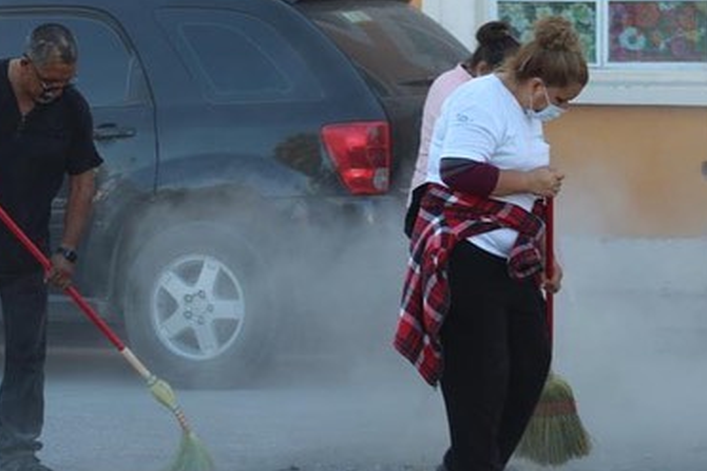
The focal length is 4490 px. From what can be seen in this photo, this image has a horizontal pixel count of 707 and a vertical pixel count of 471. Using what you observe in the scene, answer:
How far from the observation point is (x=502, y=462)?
1455cm

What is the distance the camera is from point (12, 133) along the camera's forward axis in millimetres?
16168

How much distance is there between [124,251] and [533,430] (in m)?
5.56

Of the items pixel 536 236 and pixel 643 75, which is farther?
pixel 643 75

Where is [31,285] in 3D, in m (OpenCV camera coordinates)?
(-1.17, 0.18, 16.37)

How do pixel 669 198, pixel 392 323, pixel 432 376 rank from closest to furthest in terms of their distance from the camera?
pixel 432 376
pixel 392 323
pixel 669 198

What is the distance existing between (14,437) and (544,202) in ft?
8.67

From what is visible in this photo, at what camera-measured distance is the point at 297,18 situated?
20.7m

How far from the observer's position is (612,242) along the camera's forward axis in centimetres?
2745

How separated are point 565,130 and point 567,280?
193 cm

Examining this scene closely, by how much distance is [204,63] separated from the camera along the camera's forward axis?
21.0 metres

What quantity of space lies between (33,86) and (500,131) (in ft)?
8.39

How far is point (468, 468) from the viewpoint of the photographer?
14.3m

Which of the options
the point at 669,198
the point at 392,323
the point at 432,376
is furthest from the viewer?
the point at 669,198

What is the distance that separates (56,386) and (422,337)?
7.20 m

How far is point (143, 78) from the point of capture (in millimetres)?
21021

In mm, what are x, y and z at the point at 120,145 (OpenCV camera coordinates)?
(-1077, -418, 20805)

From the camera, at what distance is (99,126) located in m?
20.9

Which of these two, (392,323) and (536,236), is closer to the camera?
(536,236)

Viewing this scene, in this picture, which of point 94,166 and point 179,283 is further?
point 179,283

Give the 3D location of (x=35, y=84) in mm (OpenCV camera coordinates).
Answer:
(-1135, -539, 16029)

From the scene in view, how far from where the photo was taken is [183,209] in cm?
2065

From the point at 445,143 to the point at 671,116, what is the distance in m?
13.3
